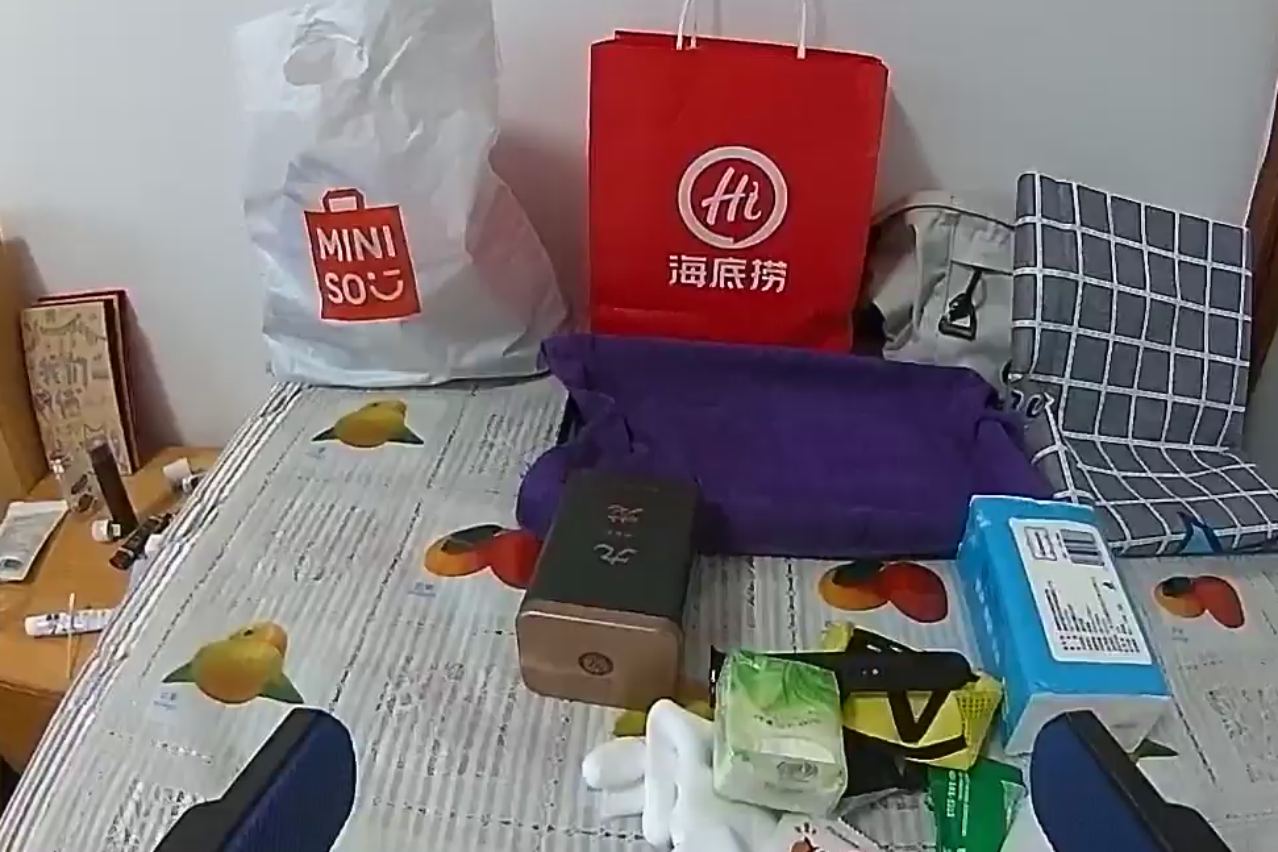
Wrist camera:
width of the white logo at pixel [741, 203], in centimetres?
9

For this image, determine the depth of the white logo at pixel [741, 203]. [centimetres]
61

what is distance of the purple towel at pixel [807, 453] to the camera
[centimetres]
60

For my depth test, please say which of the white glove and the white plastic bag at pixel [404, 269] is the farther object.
white plastic bag

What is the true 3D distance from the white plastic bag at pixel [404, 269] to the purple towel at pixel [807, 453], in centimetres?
32

